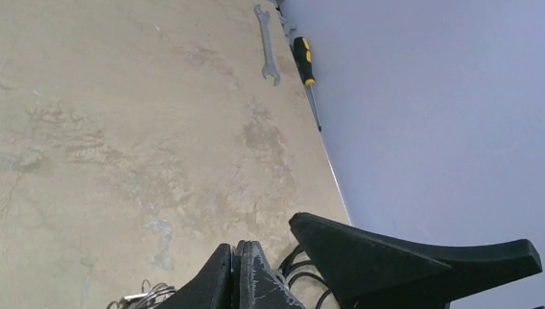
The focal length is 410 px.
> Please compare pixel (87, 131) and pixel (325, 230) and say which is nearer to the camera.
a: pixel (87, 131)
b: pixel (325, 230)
b
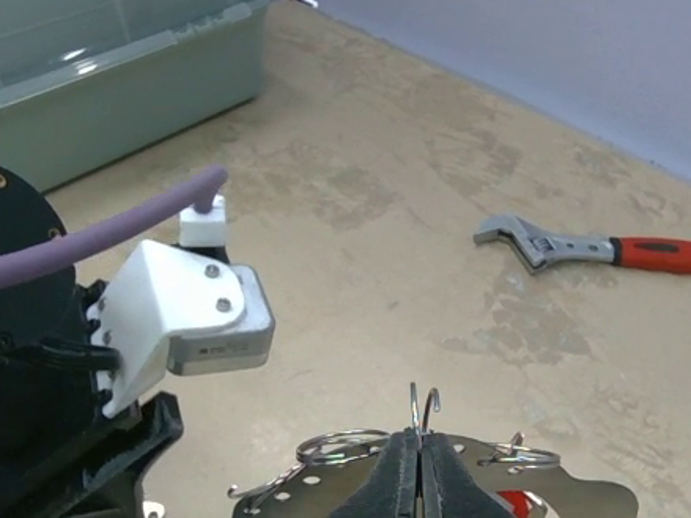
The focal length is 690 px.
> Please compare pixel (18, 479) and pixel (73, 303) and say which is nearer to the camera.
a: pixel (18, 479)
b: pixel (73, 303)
b
